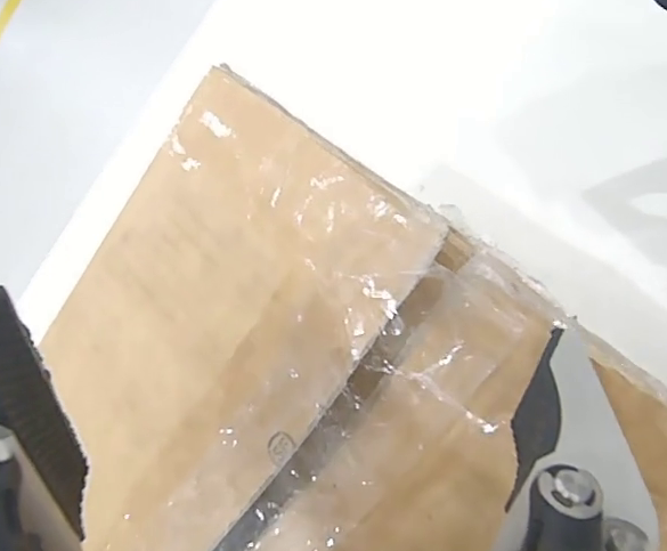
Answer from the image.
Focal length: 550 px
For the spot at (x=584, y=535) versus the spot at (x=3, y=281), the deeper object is the spot at (x=3, y=281).
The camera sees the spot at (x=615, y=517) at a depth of 3 in.
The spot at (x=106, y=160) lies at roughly 57 in from the camera.
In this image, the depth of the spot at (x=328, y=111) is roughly 15 in.
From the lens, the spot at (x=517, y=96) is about 13 in away.
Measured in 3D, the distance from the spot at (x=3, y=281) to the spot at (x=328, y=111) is 60 in.
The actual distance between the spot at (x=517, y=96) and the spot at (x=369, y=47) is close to 4 in.
